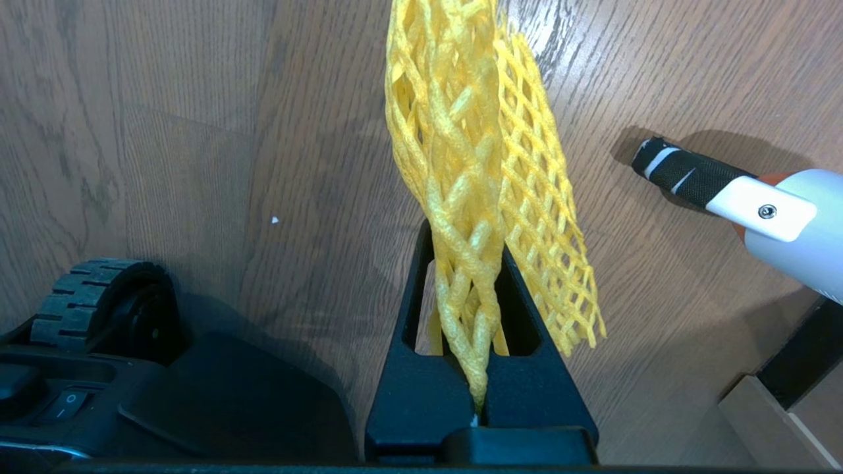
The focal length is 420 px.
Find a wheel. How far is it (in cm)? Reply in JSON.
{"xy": [103, 280], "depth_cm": 39.7}
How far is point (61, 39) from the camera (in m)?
0.378
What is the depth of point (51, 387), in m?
0.303
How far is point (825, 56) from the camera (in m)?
0.353
